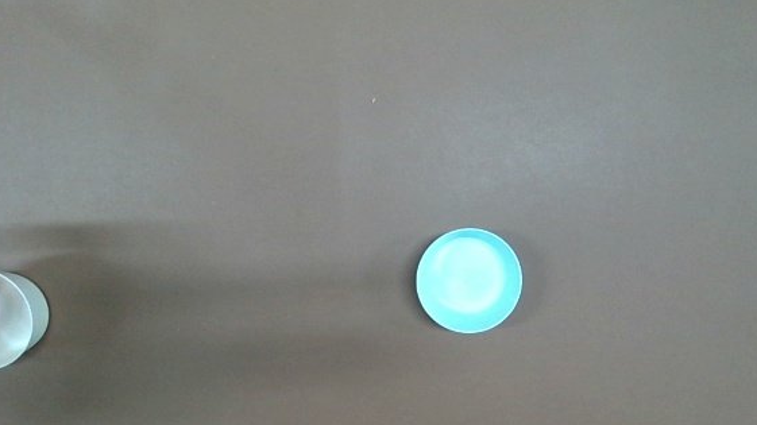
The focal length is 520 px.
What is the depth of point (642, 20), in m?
0.599
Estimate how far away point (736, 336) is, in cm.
63.7
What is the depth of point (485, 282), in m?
0.627
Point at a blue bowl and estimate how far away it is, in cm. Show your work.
Pixel: (470, 279)
Opposite edges: (416, 281), (522, 281)
Apparent span = 522 - 416 = 106 px
True span: about 12.4 cm
Distance from the camera = focal length * true span / apparent span = 520 * 12.4 / 106 = 60.8 cm
